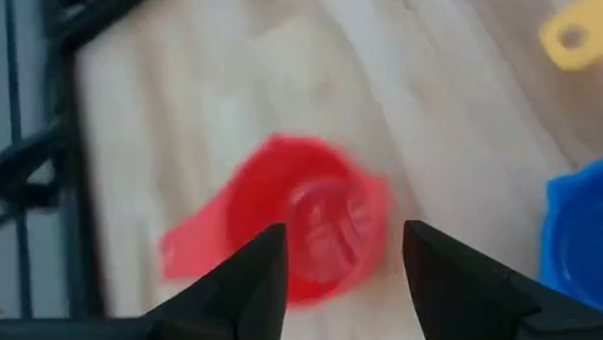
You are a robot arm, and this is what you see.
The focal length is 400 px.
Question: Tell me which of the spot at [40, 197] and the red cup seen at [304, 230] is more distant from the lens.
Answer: the spot at [40, 197]

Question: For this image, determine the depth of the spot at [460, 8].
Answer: 23.4 cm

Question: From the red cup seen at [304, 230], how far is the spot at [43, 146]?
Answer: 25.0 cm

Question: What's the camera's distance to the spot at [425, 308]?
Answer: 8.9 cm

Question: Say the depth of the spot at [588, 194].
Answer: 16.9 cm

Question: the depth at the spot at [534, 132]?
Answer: 20.3 cm

